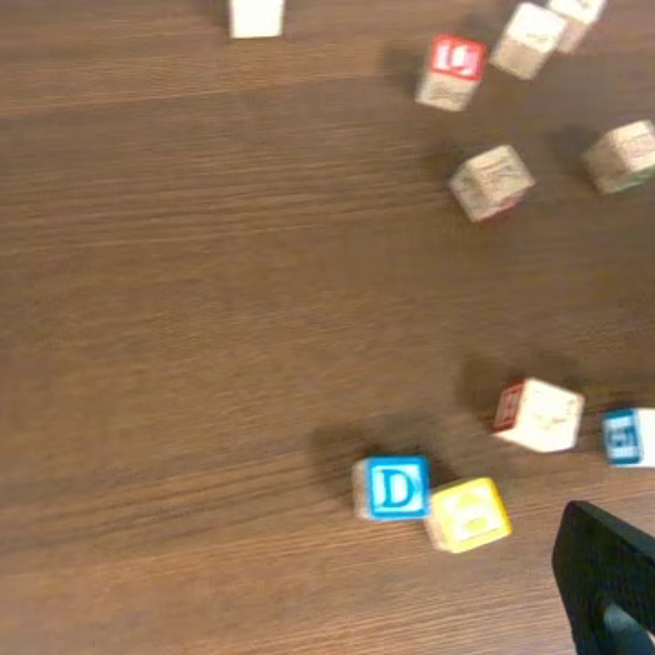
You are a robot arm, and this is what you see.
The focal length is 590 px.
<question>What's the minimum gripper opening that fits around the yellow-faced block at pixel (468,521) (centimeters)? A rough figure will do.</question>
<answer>Around 4 cm, I'd say.</answer>
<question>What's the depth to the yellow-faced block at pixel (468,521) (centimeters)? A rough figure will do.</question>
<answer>Close to 30 cm.</answer>
